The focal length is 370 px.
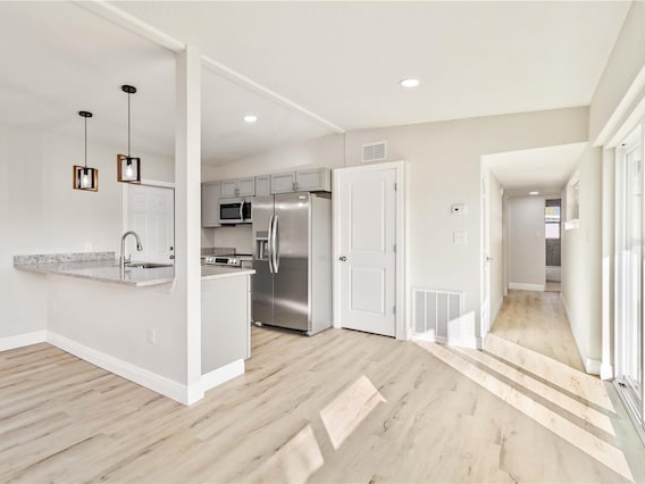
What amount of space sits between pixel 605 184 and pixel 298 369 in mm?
2984

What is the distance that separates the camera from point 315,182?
4578mm

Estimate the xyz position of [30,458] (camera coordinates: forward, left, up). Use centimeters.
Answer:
(193, 159, -118)

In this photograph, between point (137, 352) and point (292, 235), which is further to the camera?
point (292, 235)

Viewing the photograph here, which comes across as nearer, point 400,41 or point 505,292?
point 400,41

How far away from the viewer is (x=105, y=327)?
3207 millimetres

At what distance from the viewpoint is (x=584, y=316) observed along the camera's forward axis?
3.58 metres

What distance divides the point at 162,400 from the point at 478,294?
319cm

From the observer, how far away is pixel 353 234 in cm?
453

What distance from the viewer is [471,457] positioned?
2.01m

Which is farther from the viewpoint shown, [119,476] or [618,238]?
[618,238]

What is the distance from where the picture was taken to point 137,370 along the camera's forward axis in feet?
9.51

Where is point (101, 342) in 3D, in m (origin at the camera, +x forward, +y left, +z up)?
(3.25, 2.01, -0.92)

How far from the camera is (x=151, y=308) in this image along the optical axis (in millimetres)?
2793

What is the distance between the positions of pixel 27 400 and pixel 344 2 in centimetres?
342

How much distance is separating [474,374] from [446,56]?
2.55 m

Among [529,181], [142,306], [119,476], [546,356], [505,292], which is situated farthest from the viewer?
[505,292]

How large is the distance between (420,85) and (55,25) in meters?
2.64

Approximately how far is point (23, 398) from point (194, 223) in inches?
72.8

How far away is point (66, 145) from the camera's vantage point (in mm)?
4320

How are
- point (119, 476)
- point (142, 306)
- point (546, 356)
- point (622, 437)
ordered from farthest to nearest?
point (546, 356) > point (142, 306) > point (622, 437) > point (119, 476)

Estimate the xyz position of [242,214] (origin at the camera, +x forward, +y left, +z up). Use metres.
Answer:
(5.30, 1.17, 0.41)

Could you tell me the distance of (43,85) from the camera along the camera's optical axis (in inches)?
115
